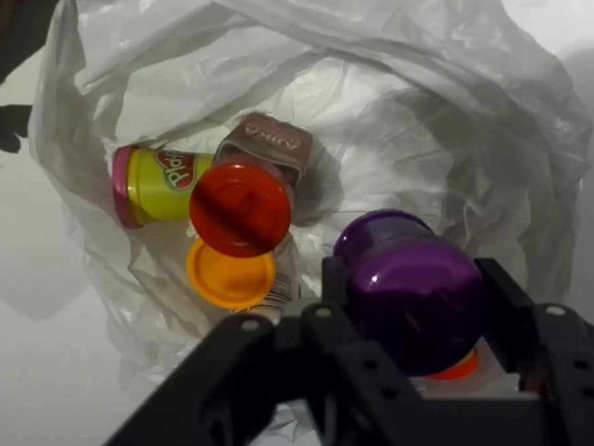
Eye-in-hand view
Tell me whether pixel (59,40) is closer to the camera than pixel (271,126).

Yes.

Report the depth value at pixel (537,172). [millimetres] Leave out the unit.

240

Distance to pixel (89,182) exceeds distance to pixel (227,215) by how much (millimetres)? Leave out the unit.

49

